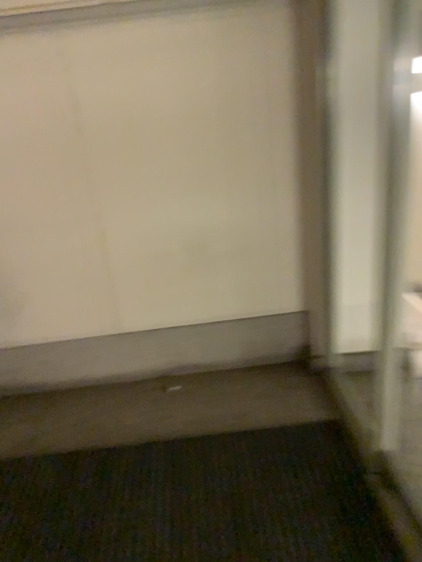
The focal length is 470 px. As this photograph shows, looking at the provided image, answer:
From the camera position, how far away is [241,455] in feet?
6.28

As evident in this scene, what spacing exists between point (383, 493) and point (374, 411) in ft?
1.30

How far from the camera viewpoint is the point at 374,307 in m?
2.26

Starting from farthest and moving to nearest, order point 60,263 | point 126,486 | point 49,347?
point 49,347
point 60,263
point 126,486

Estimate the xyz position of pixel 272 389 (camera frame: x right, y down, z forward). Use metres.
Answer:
(0.30, 0.53, 2.29)

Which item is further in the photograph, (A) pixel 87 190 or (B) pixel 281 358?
(B) pixel 281 358

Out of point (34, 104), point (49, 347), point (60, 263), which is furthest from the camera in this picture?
point (49, 347)

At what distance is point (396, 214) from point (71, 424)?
1.69 metres

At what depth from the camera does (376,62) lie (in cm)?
184

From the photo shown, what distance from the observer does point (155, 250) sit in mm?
2225

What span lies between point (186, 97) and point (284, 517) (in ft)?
5.48

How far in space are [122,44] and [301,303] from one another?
1.44 m

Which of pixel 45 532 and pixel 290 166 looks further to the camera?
pixel 290 166

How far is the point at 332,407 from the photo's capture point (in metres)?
2.11

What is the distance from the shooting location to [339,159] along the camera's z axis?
1999 mm

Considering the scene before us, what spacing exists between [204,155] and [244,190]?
0.80ft

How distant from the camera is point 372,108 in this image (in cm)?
193

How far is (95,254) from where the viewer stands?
2.22m

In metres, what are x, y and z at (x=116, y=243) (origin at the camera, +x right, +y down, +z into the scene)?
(-0.45, -0.18, 2.20)

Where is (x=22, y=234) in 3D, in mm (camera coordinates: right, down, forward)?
(-875, -216, 2162)

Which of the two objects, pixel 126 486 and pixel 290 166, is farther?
pixel 290 166

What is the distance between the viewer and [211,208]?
215 centimetres

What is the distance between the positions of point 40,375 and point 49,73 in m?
1.49
